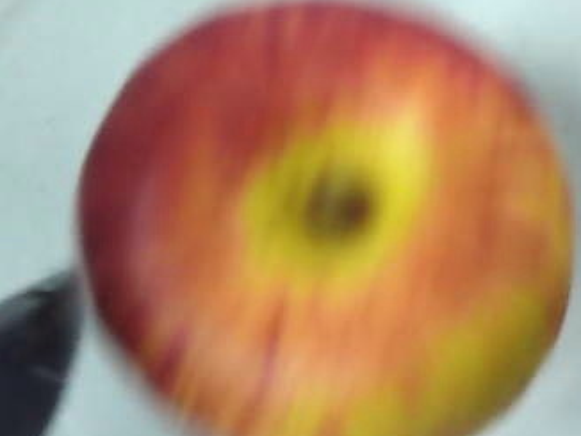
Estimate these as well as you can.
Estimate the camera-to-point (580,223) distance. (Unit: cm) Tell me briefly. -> I'd say 15.4 cm.
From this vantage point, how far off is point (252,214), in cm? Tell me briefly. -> 9.6 cm from the camera.
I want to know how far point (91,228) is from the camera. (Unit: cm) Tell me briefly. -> It's about 10.4 cm away.
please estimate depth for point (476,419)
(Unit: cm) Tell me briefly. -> About 9.5 cm from the camera.
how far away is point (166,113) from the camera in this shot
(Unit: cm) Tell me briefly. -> That's 10.1 cm.
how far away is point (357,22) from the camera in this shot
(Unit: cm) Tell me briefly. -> 9.7 cm, roughly.
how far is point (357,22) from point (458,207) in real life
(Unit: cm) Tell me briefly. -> Best guess: 2.6 cm.
